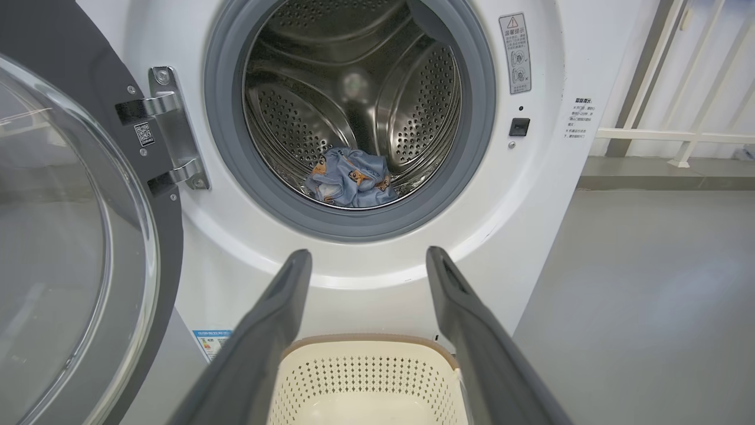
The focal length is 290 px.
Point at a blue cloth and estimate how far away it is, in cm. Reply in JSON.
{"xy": [347, 182], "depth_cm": 49.5}
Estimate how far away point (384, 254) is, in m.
0.44
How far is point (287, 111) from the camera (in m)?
0.68
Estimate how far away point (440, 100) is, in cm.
67.9
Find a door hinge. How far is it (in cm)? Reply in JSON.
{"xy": [163, 108], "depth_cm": 28.6}
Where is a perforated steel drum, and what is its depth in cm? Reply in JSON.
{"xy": [352, 86], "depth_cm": 65.0}
